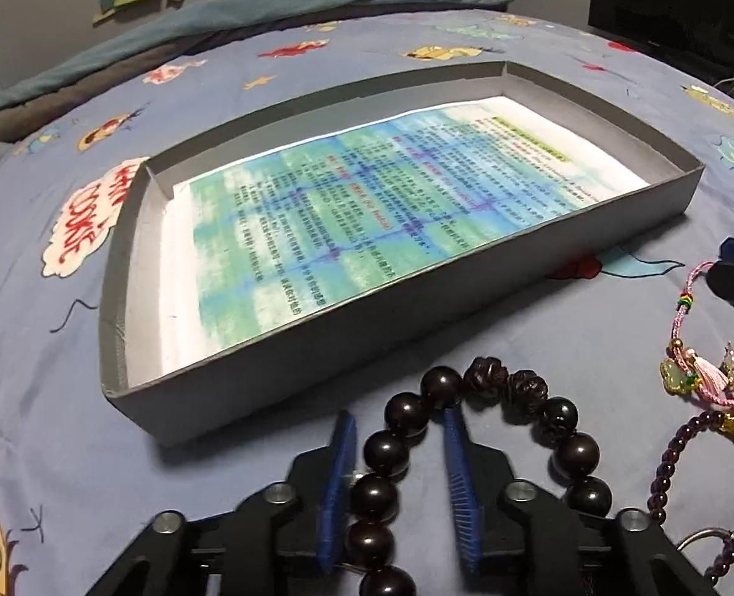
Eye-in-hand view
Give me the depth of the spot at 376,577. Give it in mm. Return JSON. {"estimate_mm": 75}
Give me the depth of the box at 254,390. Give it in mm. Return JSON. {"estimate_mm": 108}
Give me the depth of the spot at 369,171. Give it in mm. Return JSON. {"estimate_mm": 216}
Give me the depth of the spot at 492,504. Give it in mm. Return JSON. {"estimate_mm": 71}
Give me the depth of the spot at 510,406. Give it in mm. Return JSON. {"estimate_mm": 109}
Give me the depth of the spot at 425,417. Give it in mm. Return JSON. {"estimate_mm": 108}
